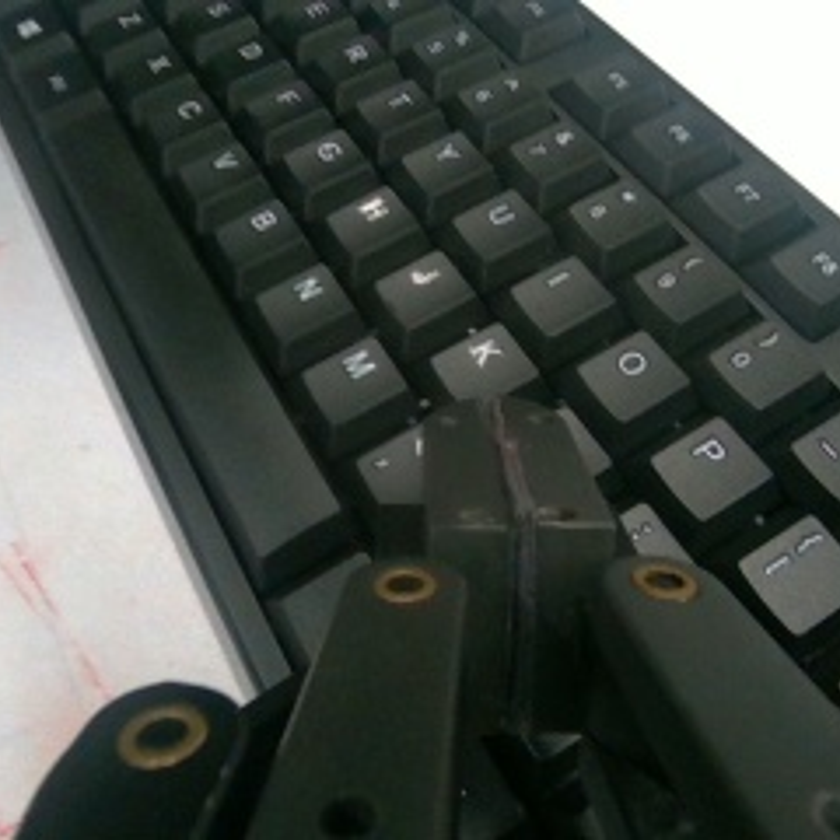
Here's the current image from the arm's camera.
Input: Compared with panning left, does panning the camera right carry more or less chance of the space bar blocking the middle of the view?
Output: less
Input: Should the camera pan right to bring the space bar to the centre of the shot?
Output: no
